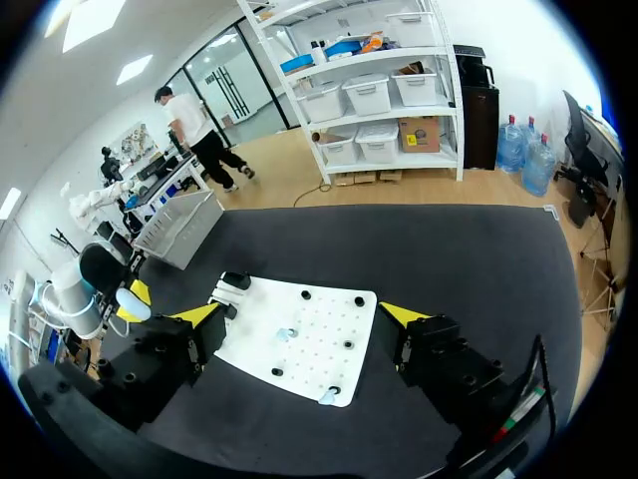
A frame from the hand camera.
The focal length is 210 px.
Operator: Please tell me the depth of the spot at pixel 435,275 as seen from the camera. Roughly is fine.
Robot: 10 in.
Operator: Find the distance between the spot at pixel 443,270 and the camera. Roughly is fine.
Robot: 10 in.
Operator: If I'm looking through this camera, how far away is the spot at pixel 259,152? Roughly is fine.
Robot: 126 in.
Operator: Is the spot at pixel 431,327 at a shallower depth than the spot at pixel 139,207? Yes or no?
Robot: Yes.
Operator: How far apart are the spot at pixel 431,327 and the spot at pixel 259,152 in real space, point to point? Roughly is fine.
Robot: 138 in.
